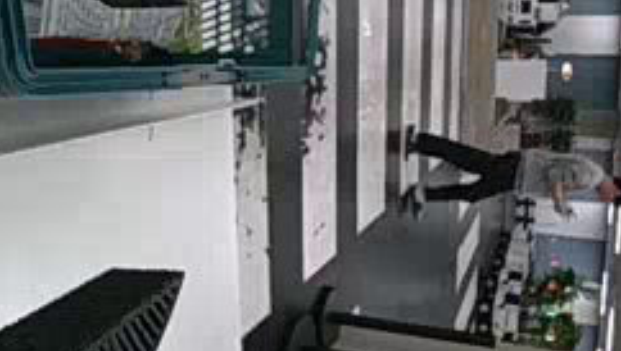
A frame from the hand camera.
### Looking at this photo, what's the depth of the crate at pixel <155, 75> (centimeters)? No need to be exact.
32 centimeters

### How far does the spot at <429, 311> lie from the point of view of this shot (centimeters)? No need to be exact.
559 centimeters

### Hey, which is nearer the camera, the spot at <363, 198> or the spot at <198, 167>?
the spot at <198, 167>

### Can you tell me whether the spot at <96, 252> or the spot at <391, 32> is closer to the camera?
the spot at <96, 252>

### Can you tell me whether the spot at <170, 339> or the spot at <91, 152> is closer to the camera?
the spot at <91, 152>

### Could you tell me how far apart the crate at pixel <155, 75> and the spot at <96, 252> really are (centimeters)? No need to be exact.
24 centimeters

